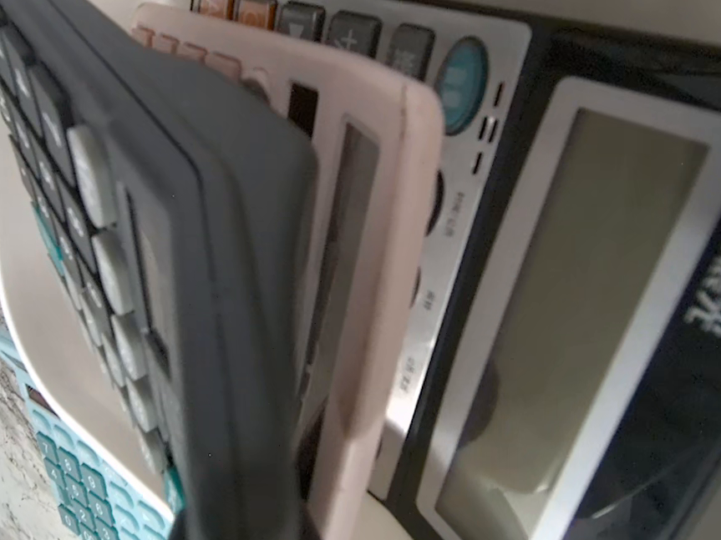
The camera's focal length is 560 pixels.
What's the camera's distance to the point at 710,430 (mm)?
About 119 mm.
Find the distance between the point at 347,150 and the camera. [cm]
About 11.0 cm.
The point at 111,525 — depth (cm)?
About 27.7 cm.
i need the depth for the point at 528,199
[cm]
About 13.4 cm.
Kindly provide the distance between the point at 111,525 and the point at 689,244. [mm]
About 276 mm.
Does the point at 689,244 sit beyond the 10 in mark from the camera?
No.
